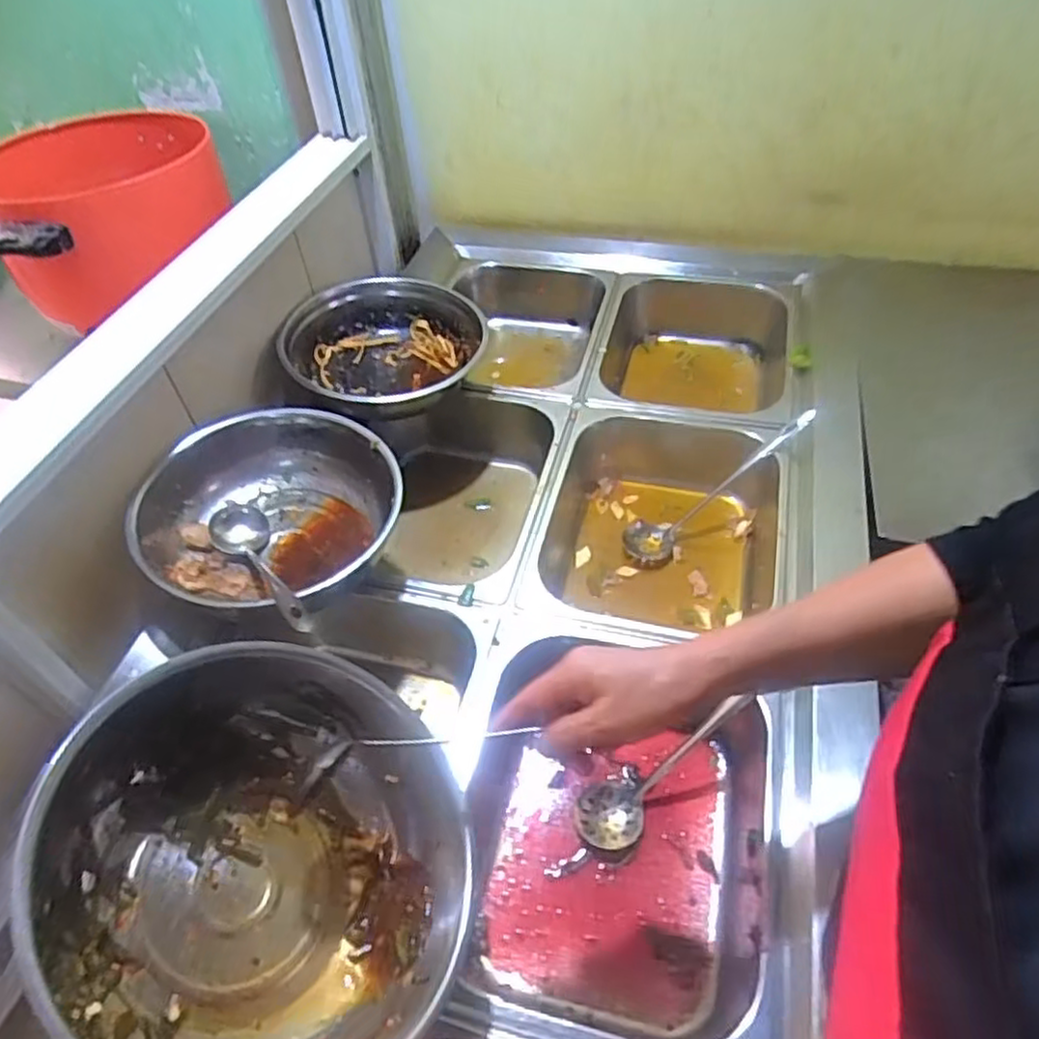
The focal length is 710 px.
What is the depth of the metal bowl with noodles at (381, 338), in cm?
92.8
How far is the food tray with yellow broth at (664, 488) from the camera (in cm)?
83.1
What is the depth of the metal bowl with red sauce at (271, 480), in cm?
72.7
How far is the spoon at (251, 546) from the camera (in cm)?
69.1
